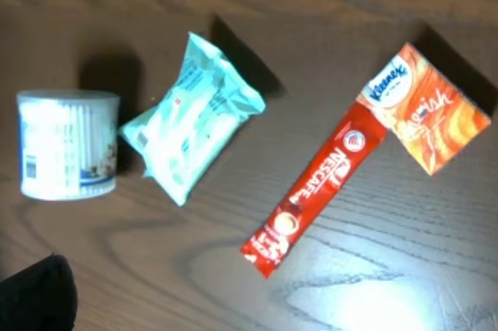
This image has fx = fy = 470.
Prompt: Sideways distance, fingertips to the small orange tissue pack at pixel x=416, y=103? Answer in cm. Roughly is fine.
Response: right 7 cm

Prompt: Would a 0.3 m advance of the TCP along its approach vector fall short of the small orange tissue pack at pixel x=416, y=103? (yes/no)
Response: no

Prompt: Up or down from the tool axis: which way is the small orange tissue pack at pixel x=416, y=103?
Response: down

